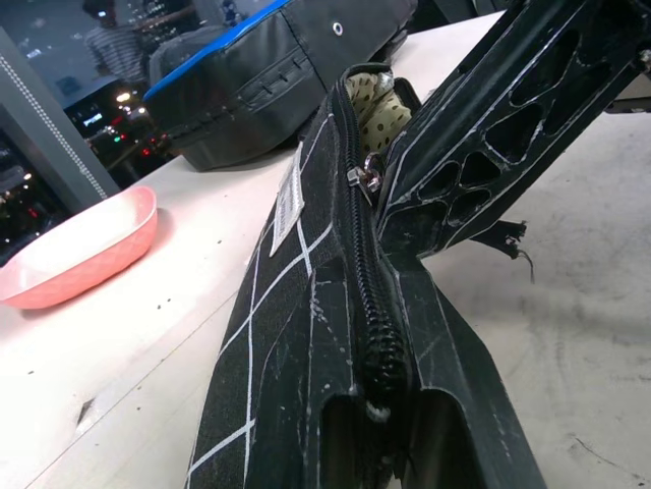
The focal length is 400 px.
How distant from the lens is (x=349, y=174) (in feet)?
0.346

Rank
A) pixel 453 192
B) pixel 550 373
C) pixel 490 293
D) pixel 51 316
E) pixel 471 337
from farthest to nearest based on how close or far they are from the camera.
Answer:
1. pixel 51 316
2. pixel 490 293
3. pixel 550 373
4. pixel 453 192
5. pixel 471 337

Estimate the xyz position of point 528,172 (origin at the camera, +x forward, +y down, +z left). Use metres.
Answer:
(0.093, -0.017, -0.047)

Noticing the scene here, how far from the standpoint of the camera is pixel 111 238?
15.89 inches

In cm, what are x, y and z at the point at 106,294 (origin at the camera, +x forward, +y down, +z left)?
(32.0, 3.9, 17.5)

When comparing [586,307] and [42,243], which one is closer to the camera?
[586,307]

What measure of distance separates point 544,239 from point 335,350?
0.144m

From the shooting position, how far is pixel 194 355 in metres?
0.209

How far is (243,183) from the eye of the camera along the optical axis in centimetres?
41.9

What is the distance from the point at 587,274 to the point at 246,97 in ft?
1.093

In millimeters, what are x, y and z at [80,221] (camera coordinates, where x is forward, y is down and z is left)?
(419, -25, 256)

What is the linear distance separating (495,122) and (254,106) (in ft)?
1.130

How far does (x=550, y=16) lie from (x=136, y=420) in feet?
0.688

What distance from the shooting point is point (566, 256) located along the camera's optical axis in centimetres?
15.9

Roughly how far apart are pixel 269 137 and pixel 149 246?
0.157m

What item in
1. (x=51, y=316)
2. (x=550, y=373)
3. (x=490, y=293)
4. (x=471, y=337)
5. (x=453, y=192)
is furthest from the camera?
(x=51, y=316)

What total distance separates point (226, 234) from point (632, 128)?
0.893 feet

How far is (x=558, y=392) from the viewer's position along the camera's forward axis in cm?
11.8

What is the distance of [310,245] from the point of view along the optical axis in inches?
4.34

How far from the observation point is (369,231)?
0.284 feet

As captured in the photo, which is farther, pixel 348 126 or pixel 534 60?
pixel 348 126

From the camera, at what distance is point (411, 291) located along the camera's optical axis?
0.073 metres

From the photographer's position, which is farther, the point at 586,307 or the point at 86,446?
the point at 86,446
